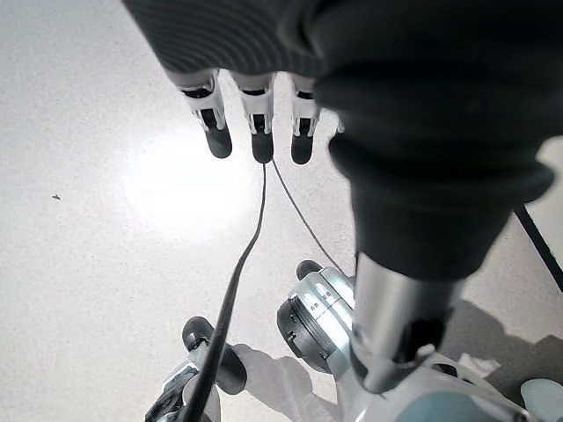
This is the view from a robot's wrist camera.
[request] What distance is the spot at x=276, y=234 from the camera at, in centimeters? A rough figure will do. Say it as you would aloud.
[reply] Sixty-six centimetres.
[request] Looking at this photo, what's the depth of the spot at x=179, y=264, in centimeters? A rough figure will do. Say it as you would aloud.
[reply] Sixty-six centimetres.
[request] If I'm looking through this camera, how far away is the spot at x=148, y=95, in centimeters? A rough figure will do. Say it as you would aloud.
[reply] Sixty-nine centimetres.
[request] I need to know which is nearer the camera, the spot at x=554, y=408 or the spot at x=91, y=19.
[reply] The spot at x=554, y=408.
[request] Determine whether the spot at x=102, y=236 is located at a distance greater than 140 centimetres from the camera.
[reply] No.
[request] Along the viewing direction, how far away is the spot at x=15, y=323, in centimeters? A rough figure will do. Say it as you would aloud.
[reply] Sixty-nine centimetres.
